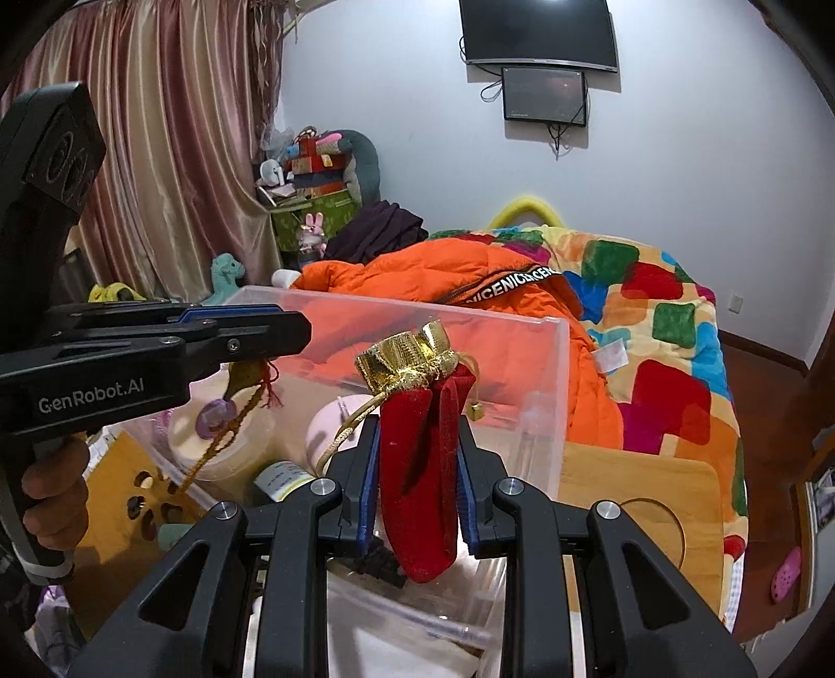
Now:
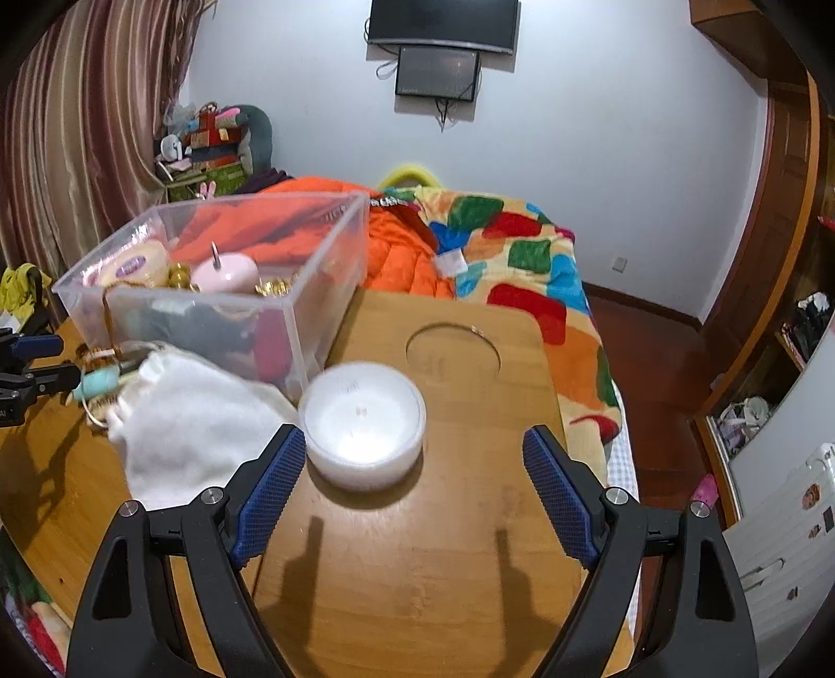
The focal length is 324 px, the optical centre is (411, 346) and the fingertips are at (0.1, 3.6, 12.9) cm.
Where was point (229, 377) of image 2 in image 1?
[392, 642]
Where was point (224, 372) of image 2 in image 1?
[383, 634]
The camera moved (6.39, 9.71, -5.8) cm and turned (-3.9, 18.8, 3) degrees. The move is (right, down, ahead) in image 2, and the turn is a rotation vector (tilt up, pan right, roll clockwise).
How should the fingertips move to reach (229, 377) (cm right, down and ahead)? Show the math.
In image 1: (392, 642)
Lens distortion: too large to triangulate
Depth by eye ≈ 14.6 cm
Right of the camera ≈ -9.3 cm
Down from the camera ≈ 1.6 cm
Offset = (right, down, depth) - fingertips = (-9.3, 1.6, 14.6) - (0.1, 3.6, 12.9) = (-9.4, -2.0, 1.7) cm
Would closing now pinch that exact spot? no
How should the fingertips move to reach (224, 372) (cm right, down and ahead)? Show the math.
In image 1: (383, 634)
Lens distortion: too large to triangulate
Depth by eye ≈ 14.7 cm
Right of the camera ≈ -9.7 cm
Down from the camera ≈ 1.4 cm
Offset = (right, down, depth) - fingertips = (-9.7, 1.4, 14.7) - (0.1, 3.6, 12.9) = (-9.8, -2.2, 1.8) cm
Would closing now pinch that exact spot? no
